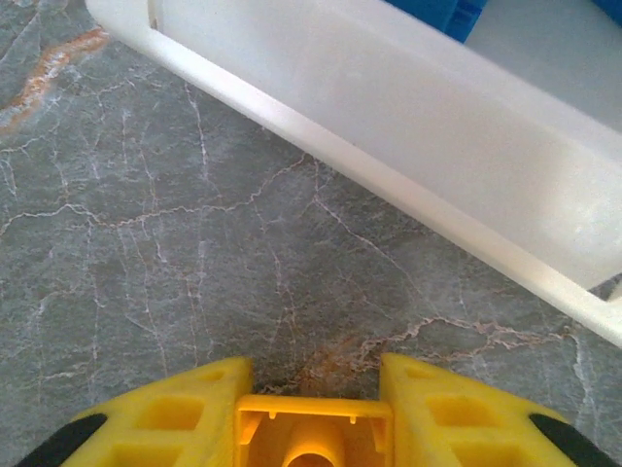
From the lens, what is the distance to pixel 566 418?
9.1 cm

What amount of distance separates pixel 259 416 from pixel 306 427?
0.035 ft

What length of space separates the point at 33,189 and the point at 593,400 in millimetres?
156

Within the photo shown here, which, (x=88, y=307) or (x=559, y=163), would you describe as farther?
(x=88, y=307)

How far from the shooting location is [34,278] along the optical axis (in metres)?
0.10

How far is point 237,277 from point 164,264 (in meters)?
0.02

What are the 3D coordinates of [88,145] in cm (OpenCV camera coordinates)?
(-6.3, -2.4, 10.5)

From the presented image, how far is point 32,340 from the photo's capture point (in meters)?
0.10

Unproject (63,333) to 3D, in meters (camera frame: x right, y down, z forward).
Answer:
(-0.070, 0.028, 0.104)

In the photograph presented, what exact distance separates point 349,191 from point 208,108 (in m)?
0.04

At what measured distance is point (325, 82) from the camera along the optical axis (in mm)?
60

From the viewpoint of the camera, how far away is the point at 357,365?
9.6 cm

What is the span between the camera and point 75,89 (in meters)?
0.11

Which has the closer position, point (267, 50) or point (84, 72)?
point (267, 50)

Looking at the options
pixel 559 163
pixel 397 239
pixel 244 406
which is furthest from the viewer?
pixel 397 239

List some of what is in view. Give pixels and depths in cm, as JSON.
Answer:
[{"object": "tray", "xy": [408, 146], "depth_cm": 6.0}]

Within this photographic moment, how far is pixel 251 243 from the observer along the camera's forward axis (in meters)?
0.10

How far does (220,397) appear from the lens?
0.228 ft
